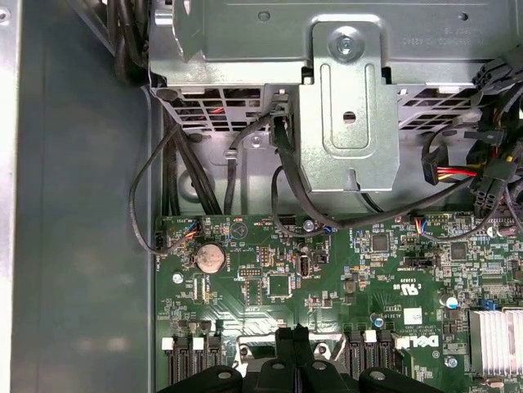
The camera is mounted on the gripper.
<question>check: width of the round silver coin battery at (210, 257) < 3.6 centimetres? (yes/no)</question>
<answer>yes</answer>
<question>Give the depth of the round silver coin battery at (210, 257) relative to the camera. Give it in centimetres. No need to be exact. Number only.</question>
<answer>23</answer>
